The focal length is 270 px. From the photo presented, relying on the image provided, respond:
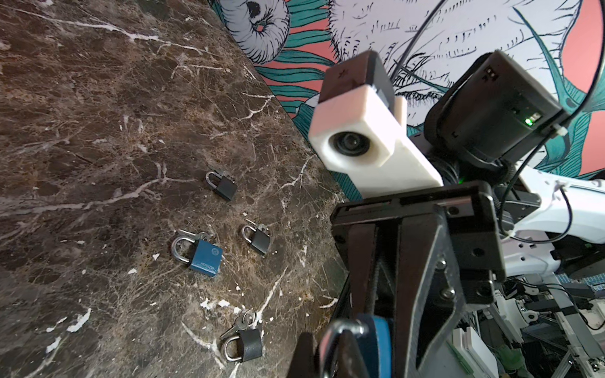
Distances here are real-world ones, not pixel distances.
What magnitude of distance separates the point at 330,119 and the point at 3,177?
0.335 m

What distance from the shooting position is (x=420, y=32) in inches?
22.36

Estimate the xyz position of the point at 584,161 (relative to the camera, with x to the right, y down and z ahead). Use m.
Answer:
(0.607, -0.054, 0.535)

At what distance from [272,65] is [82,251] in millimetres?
622

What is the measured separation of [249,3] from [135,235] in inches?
25.50

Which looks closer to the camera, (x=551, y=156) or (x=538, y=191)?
(x=538, y=191)

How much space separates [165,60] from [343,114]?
49.5 centimetres

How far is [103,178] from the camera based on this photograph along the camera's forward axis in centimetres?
33.9

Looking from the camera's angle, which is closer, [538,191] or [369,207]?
[369,207]

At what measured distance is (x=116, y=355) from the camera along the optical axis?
0.271 m

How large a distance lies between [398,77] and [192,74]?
0.449m

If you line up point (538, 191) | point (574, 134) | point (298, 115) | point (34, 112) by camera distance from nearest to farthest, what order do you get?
point (538, 191) < point (34, 112) < point (574, 134) < point (298, 115)

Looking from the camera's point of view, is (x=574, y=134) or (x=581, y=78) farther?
(x=574, y=134)

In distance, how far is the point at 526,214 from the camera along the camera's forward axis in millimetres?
251

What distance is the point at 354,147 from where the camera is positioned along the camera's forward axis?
12.8 centimetres

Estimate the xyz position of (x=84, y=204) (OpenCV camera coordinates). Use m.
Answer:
(-0.233, 0.016, 0.314)

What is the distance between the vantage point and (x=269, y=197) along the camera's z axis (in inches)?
20.43

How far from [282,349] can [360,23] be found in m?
0.648

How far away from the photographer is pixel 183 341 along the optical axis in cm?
31.4

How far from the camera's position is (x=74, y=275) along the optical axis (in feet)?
0.919

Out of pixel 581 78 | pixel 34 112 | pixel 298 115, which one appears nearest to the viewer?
pixel 34 112

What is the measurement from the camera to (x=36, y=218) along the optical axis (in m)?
0.282

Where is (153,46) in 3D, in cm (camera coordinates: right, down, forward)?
(-25.6, -23.1, 49.8)
